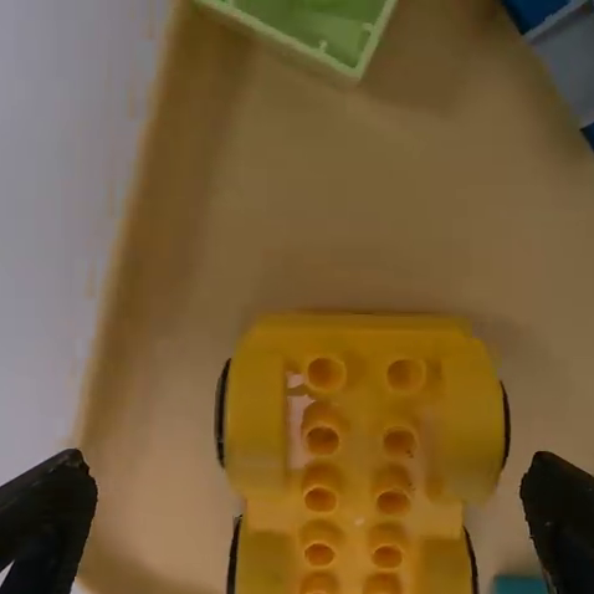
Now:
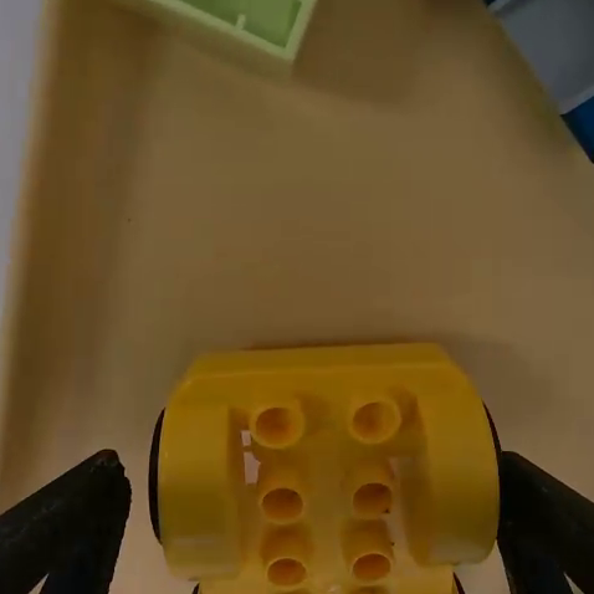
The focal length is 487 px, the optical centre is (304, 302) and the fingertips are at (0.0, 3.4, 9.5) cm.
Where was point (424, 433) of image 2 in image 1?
[445, 390]
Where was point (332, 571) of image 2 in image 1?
[358, 502]
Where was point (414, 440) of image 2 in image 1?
[436, 395]
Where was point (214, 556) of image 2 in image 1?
[263, 481]
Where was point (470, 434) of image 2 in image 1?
[481, 390]
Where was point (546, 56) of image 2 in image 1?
[569, 79]
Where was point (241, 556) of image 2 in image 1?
[284, 483]
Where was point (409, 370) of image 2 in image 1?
[435, 336]
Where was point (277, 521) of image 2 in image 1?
[317, 454]
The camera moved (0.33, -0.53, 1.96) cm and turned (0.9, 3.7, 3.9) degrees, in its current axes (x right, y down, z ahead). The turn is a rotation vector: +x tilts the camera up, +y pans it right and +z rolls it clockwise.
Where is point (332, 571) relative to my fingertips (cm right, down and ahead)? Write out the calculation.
In image 1: (358, 502)
Lens distortion: small
Without the rotation = (358, 502) rotated by (-0.9, -3.7, -3.9) degrees = (340, 507)
Shift in y = 507 - 571 = -64 px
Pixels from centre = 507 - 302 = 205 px
Depth = (focal length * move down - pixels from centre * move ahead) / shift = (487 * (-0.53) - 205 * 1.96) / (-64) = (-258.11 - 401.8) / (-64) = -659.91 / (-64) = 10.3 cm
Right of the camera = (x - centre x) * depth / focal length = (332 - 304) * 10.3 / 487 = 0.6 cm
Down from the camera = (y - centre y) * depth / focal length = (571 - 302) * 10.3 / 487 = 5.7 cm
From the fingertips = (right, down, depth) - fingertips = (0.6, 5.7, 10.3) - (0.0, 3.4, 9.5) = (0.6, 2.3, 0.8) cm
Between the fingers? no
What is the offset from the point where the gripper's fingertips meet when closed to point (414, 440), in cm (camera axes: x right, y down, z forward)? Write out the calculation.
In image 1: (436, 395)
Lens distortion: small
Without the rotation = (436, 395) rotated by (-0.9, -3.7, -3.9) degrees = (409, 393)
Shift in y = 393 - 440 = -47 px
Pixels from centre = 393 - 302 = 91 px
Depth = (focal length * move down - pixels from centre * move ahead) / shift = (487 * (-0.53) - 91 * 1.96) / (-47) = (-258.11 - 178.36) / (-47) = -436.47 / (-47) = 9.3 cm
Right of the camera = (x - centre x) * depth / focal length = (414 - 304) * 9.3 / 487 = 2.1 cm
Down from the camera = (y - centre y) * depth / focal length = (440 - 302) * 9.3 / 487 = 2.6 cm
From the fingertips = (right, down, depth) - fingertips = (2.1, 2.6, 9.3) - (0.0, 3.4, 9.5) = (2.1, -0.8, -0.2) cm
Between the fingers? maybe
